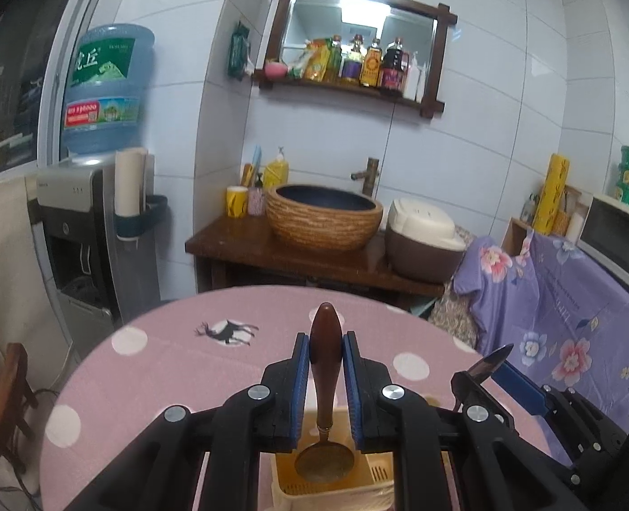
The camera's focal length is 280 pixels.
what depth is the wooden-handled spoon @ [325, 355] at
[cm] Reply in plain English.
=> 11.4 centimeters or so.
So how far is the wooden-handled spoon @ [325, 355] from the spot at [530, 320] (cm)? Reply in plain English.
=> It's about 102.2 centimeters.
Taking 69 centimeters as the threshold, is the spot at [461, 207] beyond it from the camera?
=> Yes
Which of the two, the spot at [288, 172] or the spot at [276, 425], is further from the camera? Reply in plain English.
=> the spot at [288, 172]
